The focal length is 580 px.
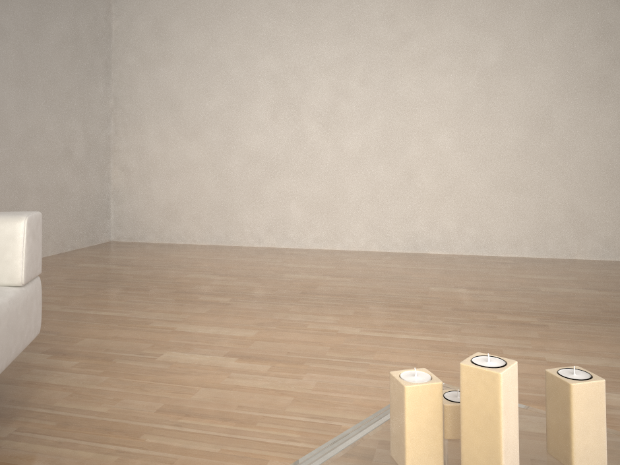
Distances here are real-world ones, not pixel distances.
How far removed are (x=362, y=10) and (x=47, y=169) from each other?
272 cm

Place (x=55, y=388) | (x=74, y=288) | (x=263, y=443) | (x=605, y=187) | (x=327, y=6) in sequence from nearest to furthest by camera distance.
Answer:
(x=263, y=443) < (x=55, y=388) < (x=74, y=288) < (x=605, y=187) < (x=327, y=6)

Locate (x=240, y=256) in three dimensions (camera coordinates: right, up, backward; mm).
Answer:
(-519, -175, -4392)

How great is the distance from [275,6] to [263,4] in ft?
0.35

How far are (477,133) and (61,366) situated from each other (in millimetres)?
3244

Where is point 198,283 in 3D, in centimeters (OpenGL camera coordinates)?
(-65, -29, -349)

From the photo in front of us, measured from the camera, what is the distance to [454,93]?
14.1ft

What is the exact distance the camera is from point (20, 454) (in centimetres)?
156

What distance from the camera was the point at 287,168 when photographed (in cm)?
471

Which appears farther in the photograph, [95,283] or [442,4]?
[442,4]

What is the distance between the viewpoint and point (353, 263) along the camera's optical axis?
4.11 meters

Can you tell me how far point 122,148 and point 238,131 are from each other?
1.12 m

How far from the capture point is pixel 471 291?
3.28 meters

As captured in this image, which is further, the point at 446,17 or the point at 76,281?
the point at 446,17

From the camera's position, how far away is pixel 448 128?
4.33 metres

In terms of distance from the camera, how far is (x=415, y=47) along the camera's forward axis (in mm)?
4311

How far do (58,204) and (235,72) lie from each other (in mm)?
1746

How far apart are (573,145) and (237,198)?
104 inches

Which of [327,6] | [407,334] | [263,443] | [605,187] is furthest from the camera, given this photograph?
[327,6]

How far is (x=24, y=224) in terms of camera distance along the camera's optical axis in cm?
170

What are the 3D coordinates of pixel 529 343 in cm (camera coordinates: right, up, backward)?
(87, -43, -240)

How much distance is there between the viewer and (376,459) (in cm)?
102

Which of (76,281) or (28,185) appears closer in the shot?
(76,281)
